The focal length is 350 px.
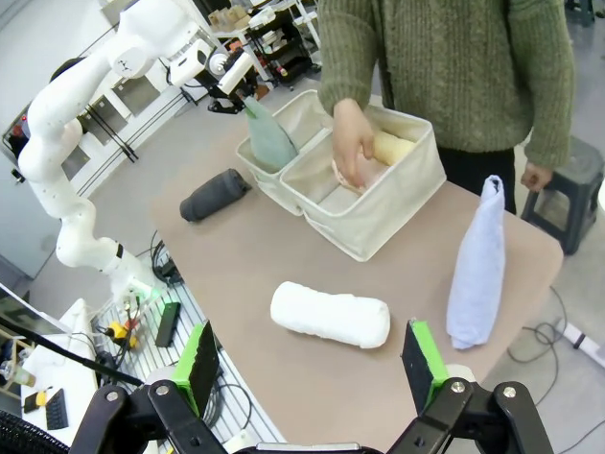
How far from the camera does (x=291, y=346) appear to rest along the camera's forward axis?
2.117 feet

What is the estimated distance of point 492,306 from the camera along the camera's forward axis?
18.93 inches

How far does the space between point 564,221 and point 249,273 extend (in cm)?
146.5

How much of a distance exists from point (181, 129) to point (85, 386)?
342.2 cm

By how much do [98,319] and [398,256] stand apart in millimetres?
1153

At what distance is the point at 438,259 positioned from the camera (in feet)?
2.031

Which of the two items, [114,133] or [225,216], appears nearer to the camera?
[225,216]

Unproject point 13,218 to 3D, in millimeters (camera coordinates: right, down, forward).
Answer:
(-3641, -140, 3318)

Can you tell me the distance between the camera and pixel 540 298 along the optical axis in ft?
1.598

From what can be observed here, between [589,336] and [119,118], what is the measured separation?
16.106 feet

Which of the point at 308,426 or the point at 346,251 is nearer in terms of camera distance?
the point at 308,426

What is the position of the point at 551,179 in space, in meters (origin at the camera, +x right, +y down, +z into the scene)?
(0.999, -0.200, 1.140)

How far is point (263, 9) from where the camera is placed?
2.909 meters

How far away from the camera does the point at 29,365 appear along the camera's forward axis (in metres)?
1.148

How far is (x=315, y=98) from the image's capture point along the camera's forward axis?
0.924 m

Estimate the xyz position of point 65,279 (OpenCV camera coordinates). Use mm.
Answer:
(-2573, 555, 3148)

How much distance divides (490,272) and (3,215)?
16.016 ft

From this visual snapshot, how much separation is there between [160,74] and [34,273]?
3.159 m

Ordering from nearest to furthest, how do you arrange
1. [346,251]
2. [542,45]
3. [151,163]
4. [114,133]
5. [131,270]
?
[542,45] → [346,251] → [131,270] → [151,163] → [114,133]

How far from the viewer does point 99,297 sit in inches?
103.81

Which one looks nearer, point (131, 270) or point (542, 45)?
point (542, 45)

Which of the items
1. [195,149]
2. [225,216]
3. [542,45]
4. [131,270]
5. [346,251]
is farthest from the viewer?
[195,149]

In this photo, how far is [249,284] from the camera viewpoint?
0.783 metres
